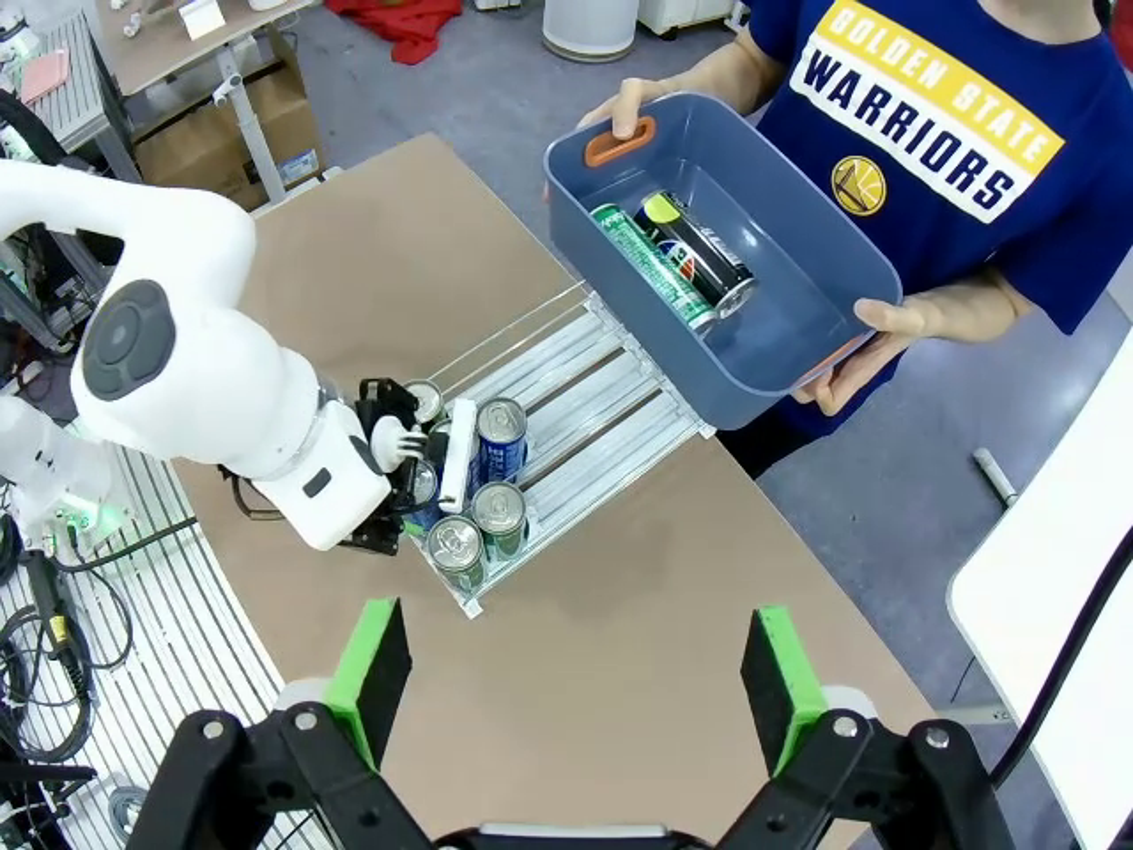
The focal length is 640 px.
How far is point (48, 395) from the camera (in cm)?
164.0
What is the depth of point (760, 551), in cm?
73.6
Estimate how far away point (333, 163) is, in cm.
204.1
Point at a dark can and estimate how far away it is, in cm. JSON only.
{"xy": [694, 248], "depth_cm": 53.3}
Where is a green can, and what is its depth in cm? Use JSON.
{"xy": [498, 503], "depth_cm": 59.2}
